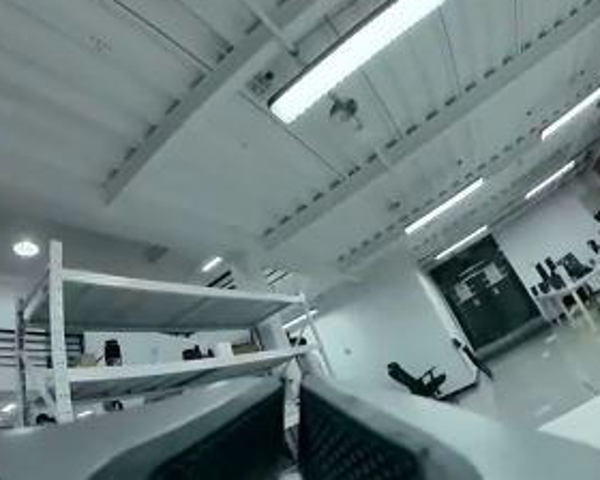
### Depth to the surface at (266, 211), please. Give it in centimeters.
323.9

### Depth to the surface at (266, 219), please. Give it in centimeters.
337.2

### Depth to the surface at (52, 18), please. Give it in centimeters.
106.7

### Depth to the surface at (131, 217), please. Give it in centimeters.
225.4

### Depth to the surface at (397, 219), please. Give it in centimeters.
467.2

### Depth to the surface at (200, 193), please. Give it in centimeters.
261.7

